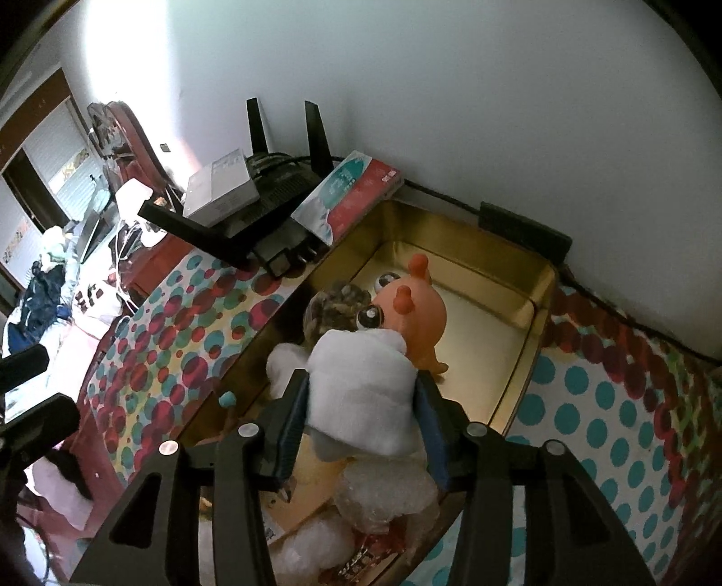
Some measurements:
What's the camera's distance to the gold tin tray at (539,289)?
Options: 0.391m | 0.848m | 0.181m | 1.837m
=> 0.181m
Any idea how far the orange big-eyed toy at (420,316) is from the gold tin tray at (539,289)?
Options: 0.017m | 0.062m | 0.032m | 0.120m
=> 0.120m
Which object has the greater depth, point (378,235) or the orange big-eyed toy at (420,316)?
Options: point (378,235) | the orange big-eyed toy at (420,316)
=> point (378,235)
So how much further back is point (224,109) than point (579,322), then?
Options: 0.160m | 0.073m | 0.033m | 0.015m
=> 0.160m
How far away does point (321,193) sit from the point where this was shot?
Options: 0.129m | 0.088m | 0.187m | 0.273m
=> 0.273m
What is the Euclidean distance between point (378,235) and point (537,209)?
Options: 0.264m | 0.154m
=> 0.154m
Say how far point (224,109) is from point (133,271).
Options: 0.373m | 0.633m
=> 0.633m
